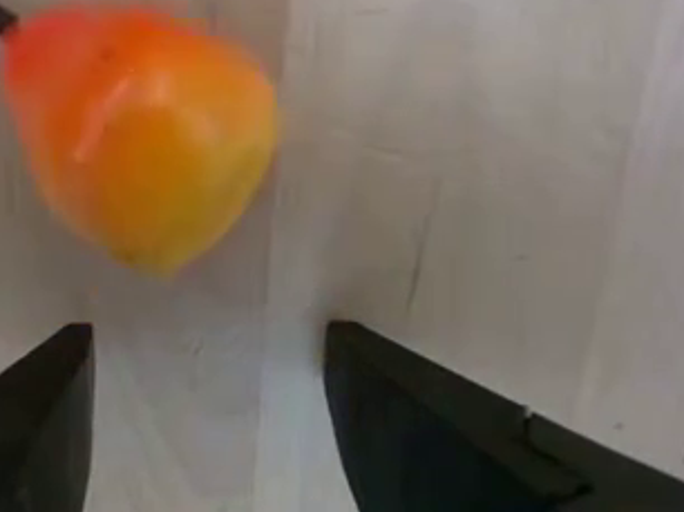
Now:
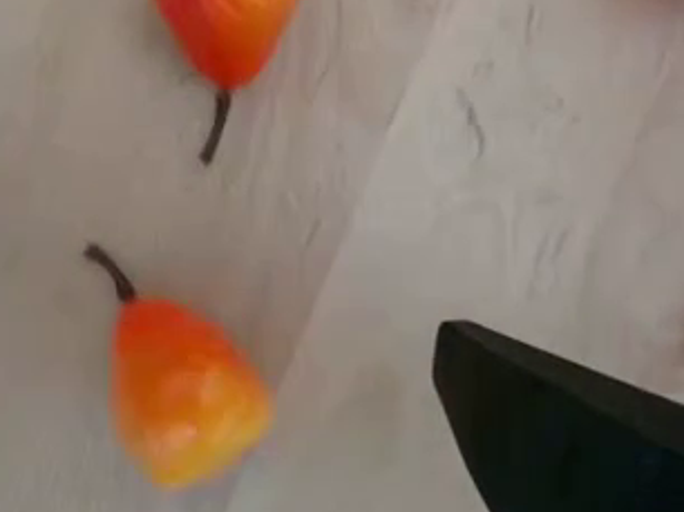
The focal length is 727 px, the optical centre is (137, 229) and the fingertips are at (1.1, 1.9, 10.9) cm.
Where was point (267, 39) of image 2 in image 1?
out of view
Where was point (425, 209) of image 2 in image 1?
out of view
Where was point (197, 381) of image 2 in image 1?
[142, 88]
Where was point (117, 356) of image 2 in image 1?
[14, 106]
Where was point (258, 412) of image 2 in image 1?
[259, 100]
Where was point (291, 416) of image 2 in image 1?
[317, 93]
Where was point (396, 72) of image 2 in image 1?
out of view
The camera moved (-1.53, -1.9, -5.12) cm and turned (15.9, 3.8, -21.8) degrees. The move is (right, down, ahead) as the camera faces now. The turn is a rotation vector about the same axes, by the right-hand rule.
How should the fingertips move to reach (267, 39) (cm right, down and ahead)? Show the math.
In image 1: out of view, so can't triangulate
Depth by eye ~ 13.4 cm
Right of the camera = (x - centre x) * depth / focal length = (267 - 137) * 13.4 / 727 = 2.4 cm
Down from the camera = (y - centre y) * depth / focal length = (39 - 229) * 13.4 / 727 = -3.5 cm
Offset = (right, down, depth) - fingertips = (2.4, -3.5, 13.4) - (1.1, 1.9, 10.9) = (1.3, -5.4, 2.5) cm
Between the fingers? no
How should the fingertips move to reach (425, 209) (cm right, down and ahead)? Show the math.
In image 1: out of view, so can't triangulate
Depth by eye ~ 14.5 cm
Right of the camera = (x - centre x) * depth / focal length = (425 - 137) * 14.5 / 727 = 5.7 cm
Down from the camera = (y - centre y) * depth / focal length = (209 - 229) * 14.5 / 727 = -0.4 cm
Offset = (right, down, depth) - fingertips = (5.7, -0.4, 14.5) - (1.1, 1.9, 10.9) = (4.6, -2.3, 3.6) cm
Between the fingers? no
